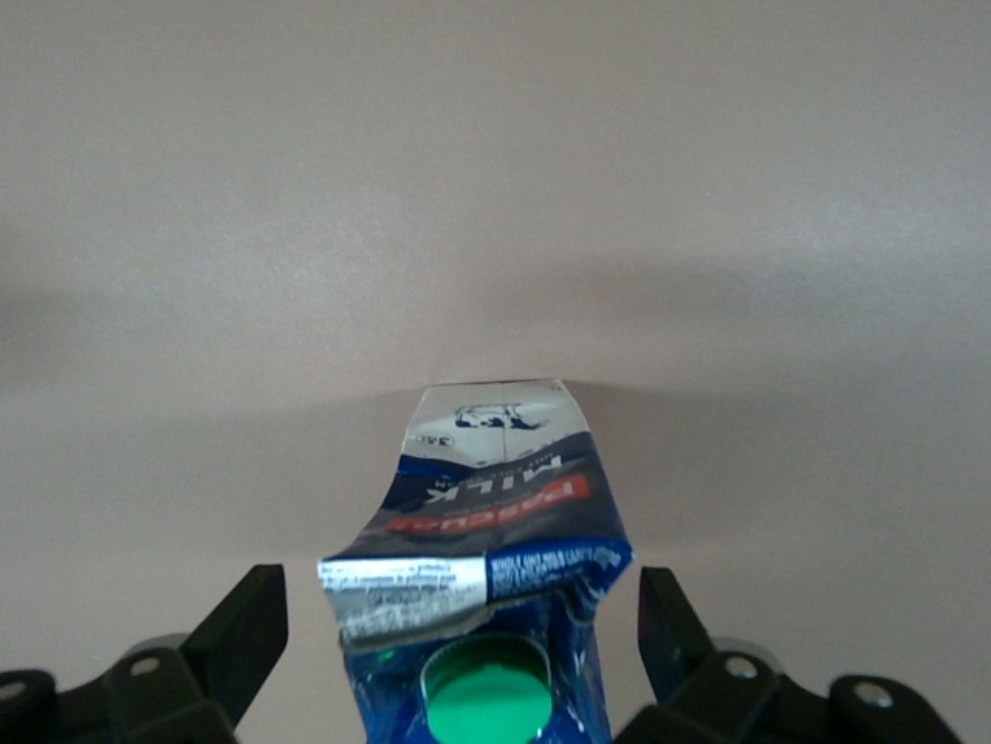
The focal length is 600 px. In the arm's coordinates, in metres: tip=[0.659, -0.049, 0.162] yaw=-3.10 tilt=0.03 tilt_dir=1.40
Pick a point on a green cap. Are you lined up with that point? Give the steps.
Green cap: at (486, 682)
Spot straight below the gripper: (462, 605)
Error right in the image ≈ 0.008 m
Error up in the image ≈ -0.002 m
Image right, in the arm's axes = (cos(yaw), sin(yaw)) = (cos(-3.10), sin(-3.10)) = (-0.999, -0.042)
Image up, in the arm's axes = (-sin(yaw), cos(yaw)) = (0.042, -0.999)
Move = error right * image right + error up * image up = 0.008 * (-0.999, -0.042) + (-0.002) * (0.042, -0.999) = (-0.008, 0.002) m
Target = tip + move = (0.659, -0.049) + (-0.008, 0.002) = (0.651, -0.047) m
Distance to move = sqrt((-0.008)^2 + 0.002^2) = 0.008 m
Lined up (within 0.02 m)? 0.008 < 0.02, so yes
